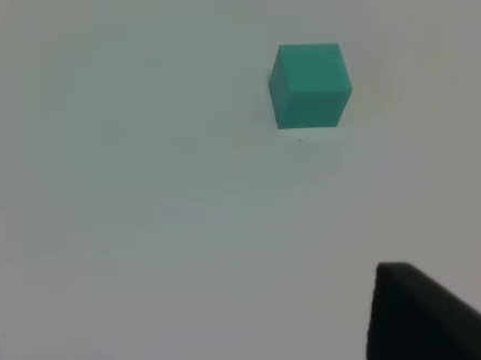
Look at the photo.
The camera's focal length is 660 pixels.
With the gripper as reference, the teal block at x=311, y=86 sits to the right.
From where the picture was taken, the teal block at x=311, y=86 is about 40.9 cm away.
